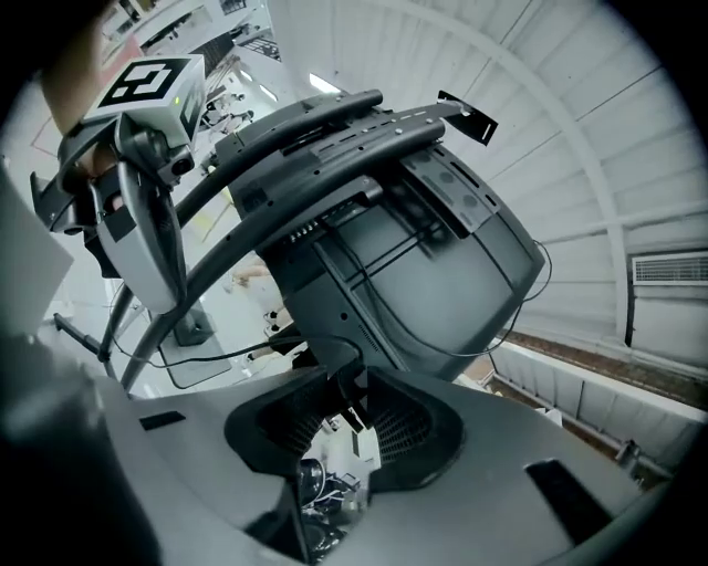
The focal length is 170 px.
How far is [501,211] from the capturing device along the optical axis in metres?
0.375

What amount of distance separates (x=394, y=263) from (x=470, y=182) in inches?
9.34

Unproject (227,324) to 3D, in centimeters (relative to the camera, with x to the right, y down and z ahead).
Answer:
(-120.4, 42.4, 139.6)

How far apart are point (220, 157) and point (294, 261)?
0.548 meters

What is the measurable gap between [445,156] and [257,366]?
188.2 cm

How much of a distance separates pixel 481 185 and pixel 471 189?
32 millimetres

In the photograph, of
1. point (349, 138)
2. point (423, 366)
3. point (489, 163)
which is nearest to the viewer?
point (423, 366)

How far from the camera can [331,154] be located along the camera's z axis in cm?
31.0

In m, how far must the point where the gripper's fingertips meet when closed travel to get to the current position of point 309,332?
0.185

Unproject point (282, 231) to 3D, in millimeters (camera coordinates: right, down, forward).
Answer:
(-140, -100, 321)

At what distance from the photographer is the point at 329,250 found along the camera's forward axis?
0.341m

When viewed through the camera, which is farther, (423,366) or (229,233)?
(423,366)

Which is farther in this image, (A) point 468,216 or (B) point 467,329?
(B) point 467,329

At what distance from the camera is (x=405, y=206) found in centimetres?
36.5

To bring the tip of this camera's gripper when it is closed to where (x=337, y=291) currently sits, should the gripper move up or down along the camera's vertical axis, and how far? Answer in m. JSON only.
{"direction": "up", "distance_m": 0.035}

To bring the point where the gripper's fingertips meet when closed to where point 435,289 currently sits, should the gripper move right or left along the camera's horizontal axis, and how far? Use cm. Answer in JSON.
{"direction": "right", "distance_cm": 17.4}

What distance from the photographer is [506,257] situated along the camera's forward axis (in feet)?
1.091

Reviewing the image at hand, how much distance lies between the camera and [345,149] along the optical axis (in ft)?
1.019

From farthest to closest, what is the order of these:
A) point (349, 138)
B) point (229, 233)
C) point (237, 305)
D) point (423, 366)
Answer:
point (237, 305), point (349, 138), point (423, 366), point (229, 233)

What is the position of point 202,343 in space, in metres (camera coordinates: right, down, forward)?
(-0.490, 0.207, 0.431)

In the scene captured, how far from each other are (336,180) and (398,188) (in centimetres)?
19.4

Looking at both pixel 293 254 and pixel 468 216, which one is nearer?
pixel 468 216

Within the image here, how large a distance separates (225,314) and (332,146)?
5.829 feet

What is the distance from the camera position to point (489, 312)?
30.4 centimetres

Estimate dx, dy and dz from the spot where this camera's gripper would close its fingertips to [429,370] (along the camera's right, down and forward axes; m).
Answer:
(0.154, 0.117, 0.173)

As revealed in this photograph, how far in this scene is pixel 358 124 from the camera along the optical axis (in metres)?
0.332

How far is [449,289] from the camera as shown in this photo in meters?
0.317
